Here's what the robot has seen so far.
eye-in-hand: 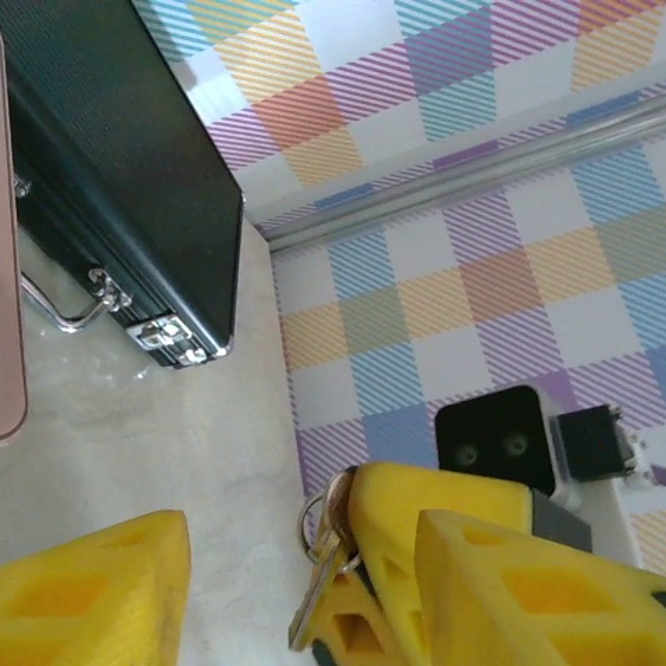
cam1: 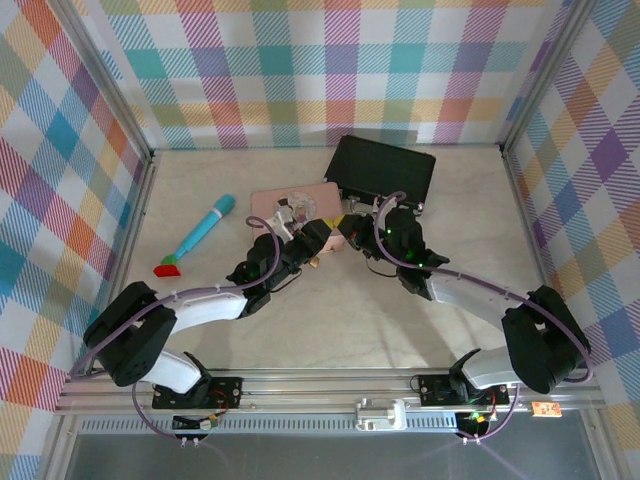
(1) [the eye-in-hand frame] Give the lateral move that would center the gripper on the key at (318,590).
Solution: Right: 4 millimeters
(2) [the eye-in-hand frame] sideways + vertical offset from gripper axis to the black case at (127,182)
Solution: Left: 102 millimeters and up: 12 millimeters
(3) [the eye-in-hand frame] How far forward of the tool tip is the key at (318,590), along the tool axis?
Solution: ~9 millimeters
